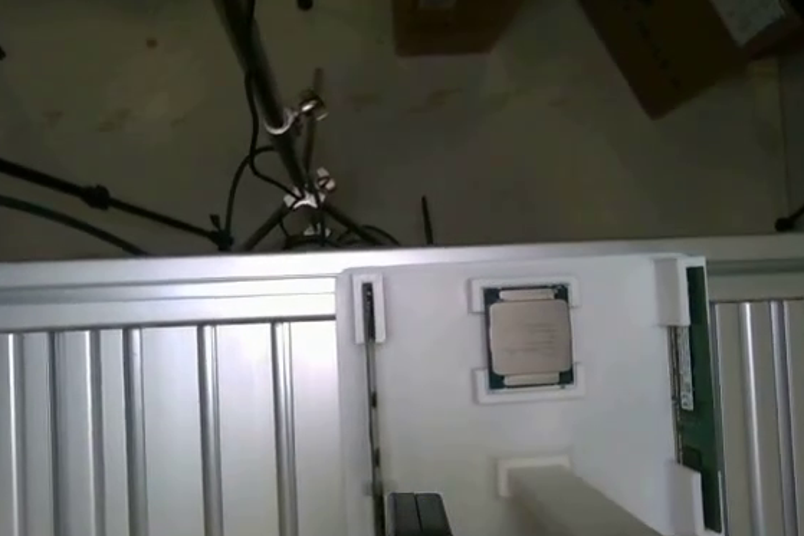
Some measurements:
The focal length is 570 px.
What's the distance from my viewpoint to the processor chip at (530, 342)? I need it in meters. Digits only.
0.291

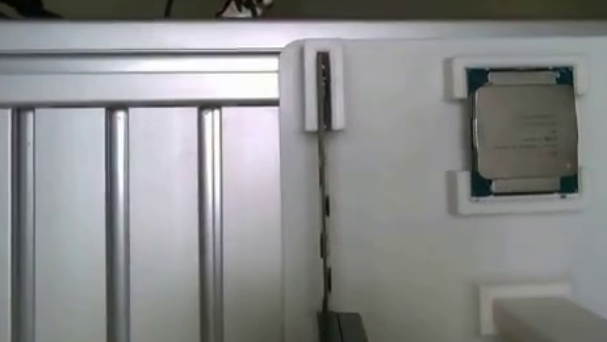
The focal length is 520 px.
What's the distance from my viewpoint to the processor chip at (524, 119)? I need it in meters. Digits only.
0.209

